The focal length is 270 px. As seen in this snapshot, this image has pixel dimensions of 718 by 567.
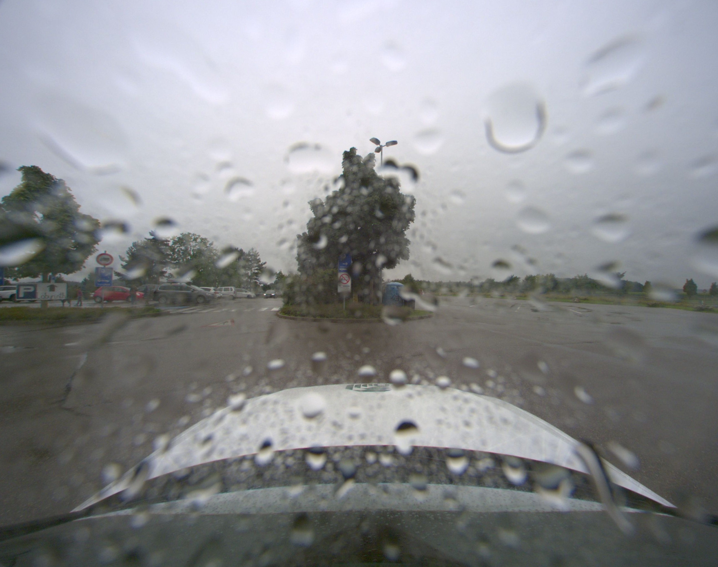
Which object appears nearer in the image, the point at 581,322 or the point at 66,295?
the point at 581,322

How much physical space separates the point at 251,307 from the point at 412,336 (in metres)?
14.2

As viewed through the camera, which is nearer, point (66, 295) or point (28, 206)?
point (28, 206)

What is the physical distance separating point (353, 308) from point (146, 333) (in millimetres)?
7528

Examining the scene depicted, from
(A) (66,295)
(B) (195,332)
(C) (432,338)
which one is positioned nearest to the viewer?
(C) (432,338)

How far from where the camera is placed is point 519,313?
15710 mm

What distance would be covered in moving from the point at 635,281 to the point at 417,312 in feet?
293

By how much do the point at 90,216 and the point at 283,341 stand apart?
12529 millimetres

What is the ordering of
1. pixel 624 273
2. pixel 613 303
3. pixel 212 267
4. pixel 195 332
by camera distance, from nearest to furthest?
1. pixel 195 332
2. pixel 613 303
3. pixel 212 267
4. pixel 624 273

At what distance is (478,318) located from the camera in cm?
1254

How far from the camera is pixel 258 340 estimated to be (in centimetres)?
726

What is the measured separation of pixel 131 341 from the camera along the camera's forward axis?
24.2 ft

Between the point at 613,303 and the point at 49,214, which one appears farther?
the point at 613,303

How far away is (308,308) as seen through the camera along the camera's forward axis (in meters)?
12.9

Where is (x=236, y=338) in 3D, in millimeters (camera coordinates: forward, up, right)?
(7560, -1581, -3579)

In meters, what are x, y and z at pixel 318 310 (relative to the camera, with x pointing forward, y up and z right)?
(12.00, -1.28, -2.02)

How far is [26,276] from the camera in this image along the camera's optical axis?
11799 mm

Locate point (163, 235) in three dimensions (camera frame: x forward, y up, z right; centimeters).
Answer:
(5526, 940, -4137)

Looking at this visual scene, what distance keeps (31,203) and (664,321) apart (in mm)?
28295

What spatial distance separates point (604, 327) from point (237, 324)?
13852 millimetres

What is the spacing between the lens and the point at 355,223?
1162 centimetres

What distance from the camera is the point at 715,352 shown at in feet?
19.8

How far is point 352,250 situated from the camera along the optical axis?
11873mm
